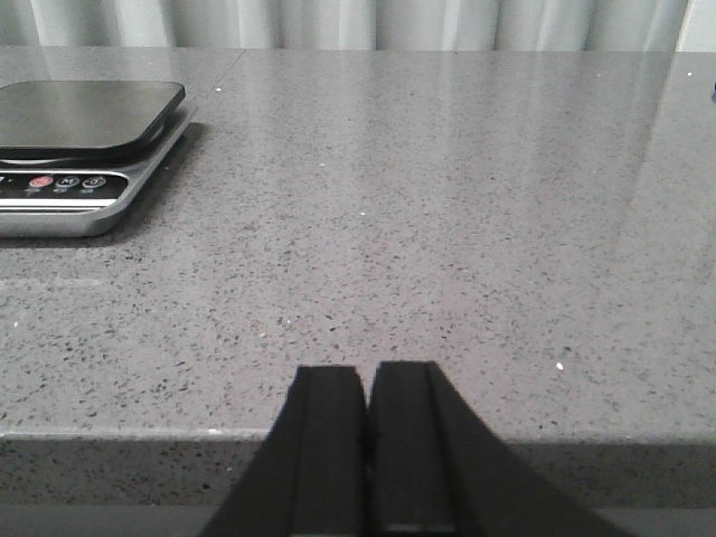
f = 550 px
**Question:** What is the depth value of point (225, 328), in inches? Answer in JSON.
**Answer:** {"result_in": 9.3}

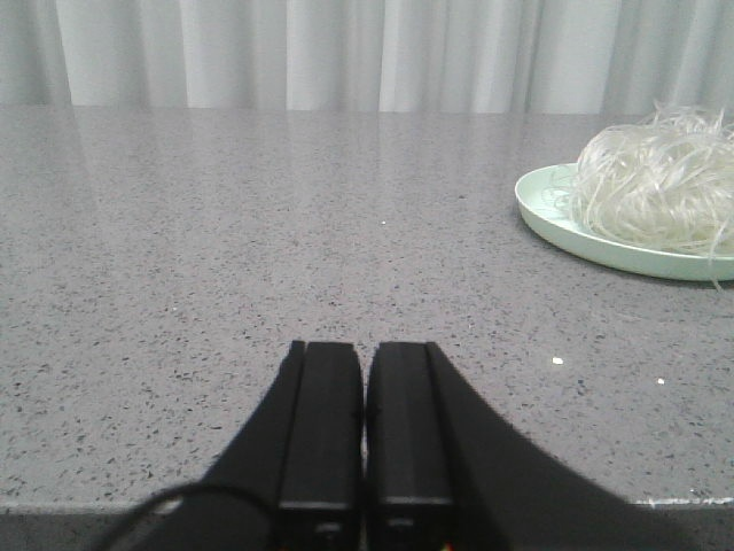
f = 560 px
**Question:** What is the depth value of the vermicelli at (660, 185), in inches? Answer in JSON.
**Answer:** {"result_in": 13.4}

